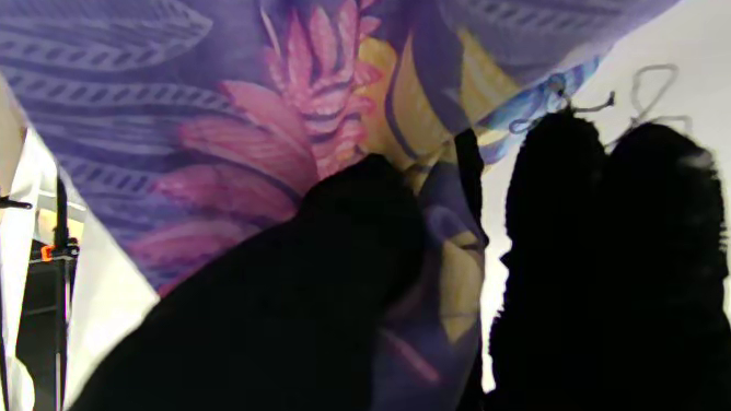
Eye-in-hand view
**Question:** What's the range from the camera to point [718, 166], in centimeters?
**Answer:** 39.9 cm

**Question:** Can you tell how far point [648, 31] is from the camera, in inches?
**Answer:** 16.5 in

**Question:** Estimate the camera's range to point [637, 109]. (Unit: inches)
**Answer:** 16.7 in

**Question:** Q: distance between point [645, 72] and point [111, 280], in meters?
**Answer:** 0.778 m

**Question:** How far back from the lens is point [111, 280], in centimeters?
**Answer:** 90.3 cm

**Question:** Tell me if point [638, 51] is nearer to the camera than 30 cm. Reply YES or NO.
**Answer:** NO

